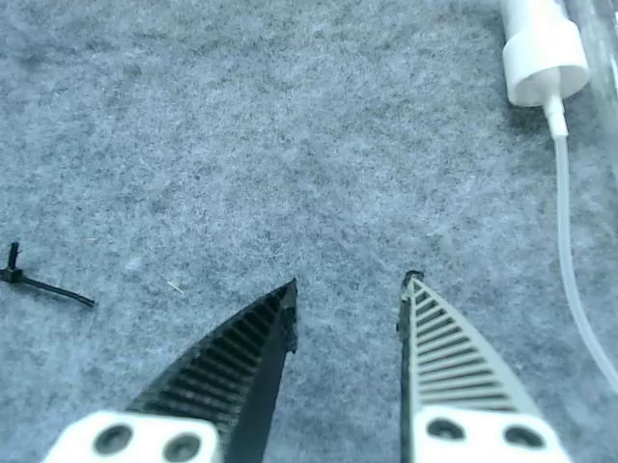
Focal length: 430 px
depth of point (89,190)
[centimetres]

around 15.0 cm

Can you tell how far point (335,256) is from the camera (centimetres)?

around 13.6 cm

depth from camera for point (5,276)
[centimetres]

around 14.4 cm

What is the depth value of point (73,325) (centimetres)?

around 14.0 cm

I want to know how far point (114,297) is from the camera. [centimetres]

around 14.0 cm

How far is point (331,118) from me, looking through this camera (centimetres)?

around 14.8 cm

From the camera, how far is point (145,354) (centimetres)?

around 13.5 cm

